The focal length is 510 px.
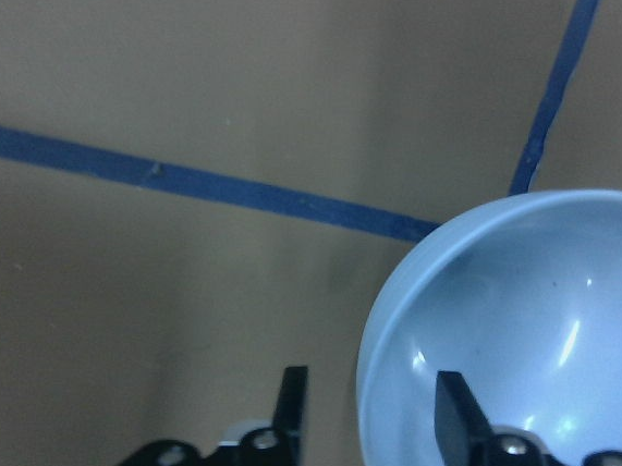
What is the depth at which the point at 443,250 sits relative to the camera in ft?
0.522

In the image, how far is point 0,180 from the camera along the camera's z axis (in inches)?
6.80

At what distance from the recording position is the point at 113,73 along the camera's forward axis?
0.557 feet

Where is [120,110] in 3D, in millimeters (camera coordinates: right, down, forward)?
(-65, -42, 174)

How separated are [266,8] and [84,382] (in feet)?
0.513

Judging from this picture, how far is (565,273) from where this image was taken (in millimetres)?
201

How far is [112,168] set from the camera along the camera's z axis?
7.03 inches

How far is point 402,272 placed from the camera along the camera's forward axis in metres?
0.175

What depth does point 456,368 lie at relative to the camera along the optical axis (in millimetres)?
213

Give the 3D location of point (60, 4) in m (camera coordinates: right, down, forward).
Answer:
(-0.079, -0.072, 0.161)

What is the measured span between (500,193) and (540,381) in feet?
0.270

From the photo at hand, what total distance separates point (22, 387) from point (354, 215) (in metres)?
0.145

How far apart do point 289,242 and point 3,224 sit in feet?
0.331

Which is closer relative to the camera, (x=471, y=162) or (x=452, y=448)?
(x=452, y=448)

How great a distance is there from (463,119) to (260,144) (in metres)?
0.080

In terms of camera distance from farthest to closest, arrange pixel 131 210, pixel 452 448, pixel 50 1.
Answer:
pixel 131 210 > pixel 50 1 > pixel 452 448

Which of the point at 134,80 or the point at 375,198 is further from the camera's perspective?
the point at 375,198

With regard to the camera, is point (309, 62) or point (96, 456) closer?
point (309, 62)

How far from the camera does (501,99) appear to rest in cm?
19.9

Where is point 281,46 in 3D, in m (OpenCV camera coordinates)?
(-0.010, -0.065, 0.178)

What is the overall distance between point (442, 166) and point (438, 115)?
0.78 inches

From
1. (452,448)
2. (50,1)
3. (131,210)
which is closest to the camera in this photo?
(452,448)

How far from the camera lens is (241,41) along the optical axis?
0.175m
